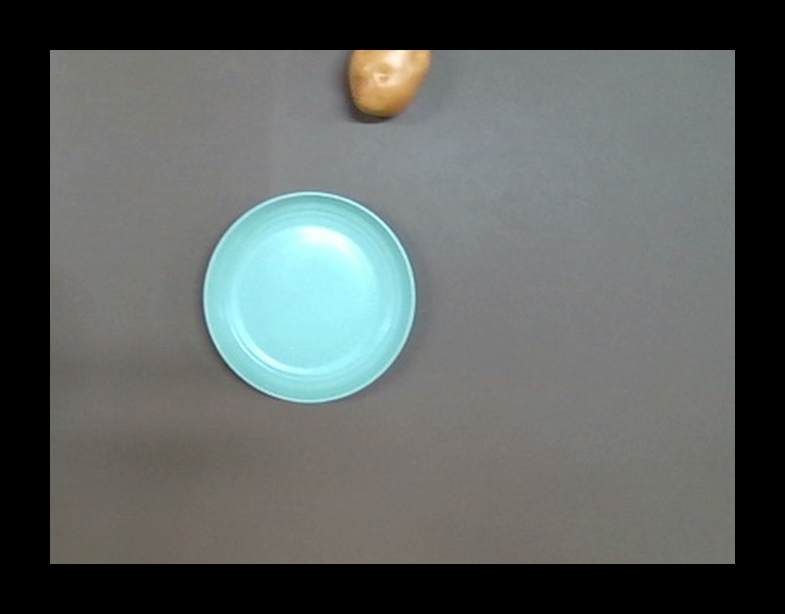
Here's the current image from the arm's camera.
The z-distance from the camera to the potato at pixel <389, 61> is 21.9 in.
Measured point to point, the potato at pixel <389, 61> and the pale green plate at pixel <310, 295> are 8.6 in apart.
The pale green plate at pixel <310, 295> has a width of 7.9 in.
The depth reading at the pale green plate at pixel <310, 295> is 25.0 in.
